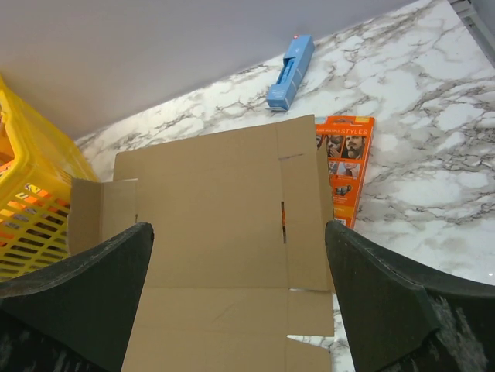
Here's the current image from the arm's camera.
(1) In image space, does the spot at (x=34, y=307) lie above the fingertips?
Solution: No.
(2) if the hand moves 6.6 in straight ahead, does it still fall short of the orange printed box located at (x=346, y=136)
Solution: Yes.
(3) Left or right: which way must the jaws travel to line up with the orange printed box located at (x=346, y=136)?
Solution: right
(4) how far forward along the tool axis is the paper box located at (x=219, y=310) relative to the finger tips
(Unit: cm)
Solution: Around 6.8 cm to go.
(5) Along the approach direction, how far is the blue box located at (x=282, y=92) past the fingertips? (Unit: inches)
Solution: About 15.7 in.
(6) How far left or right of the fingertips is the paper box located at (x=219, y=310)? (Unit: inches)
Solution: 1.5 in to the left, more or less.
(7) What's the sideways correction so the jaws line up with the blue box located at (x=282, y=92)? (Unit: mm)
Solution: Looks like 69 mm to the right.
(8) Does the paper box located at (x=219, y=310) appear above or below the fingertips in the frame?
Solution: The paper box located at (x=219, y=310) appears below the fingertips in the frame.
